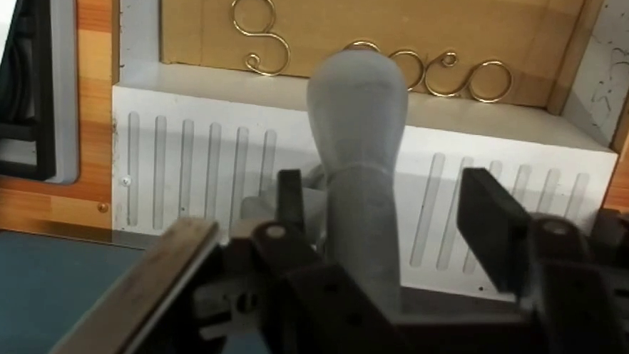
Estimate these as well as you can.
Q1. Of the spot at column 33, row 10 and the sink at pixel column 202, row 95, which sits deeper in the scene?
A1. sink at pixel column 202, row 95

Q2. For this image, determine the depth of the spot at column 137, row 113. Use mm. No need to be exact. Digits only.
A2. 347

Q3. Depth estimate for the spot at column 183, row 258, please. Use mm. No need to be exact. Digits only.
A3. 110

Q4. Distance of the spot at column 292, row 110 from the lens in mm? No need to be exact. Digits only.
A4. 340

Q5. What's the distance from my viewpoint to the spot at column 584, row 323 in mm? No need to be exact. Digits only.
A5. 85

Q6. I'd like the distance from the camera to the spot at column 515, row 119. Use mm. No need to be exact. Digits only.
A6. 389

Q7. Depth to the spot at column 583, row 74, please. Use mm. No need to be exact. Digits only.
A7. 388

